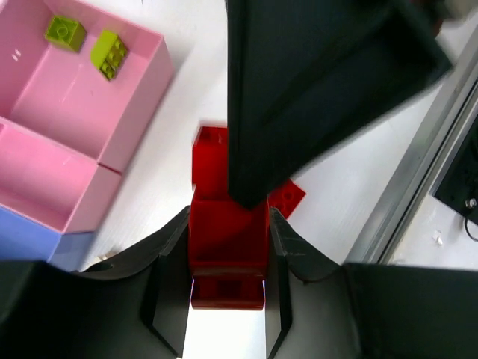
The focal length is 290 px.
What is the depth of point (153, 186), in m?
0.35
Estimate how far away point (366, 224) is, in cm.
35.8
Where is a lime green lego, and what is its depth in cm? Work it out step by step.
Position in the image: (108, 54)
Opposite edges: (99, 70), (118, 36)
Span in pixels = √((118 − 99)² + (70 − 36)²) = 39 px
Physical span ≈ 4.6 cm
Distance = focal length × physical span ÷ span in pixels = 290 × 4.6 ÷ 39 = 34.2 cm
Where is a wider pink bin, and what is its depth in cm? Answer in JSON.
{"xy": [54, 93], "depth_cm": 36.0}
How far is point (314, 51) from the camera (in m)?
0.09
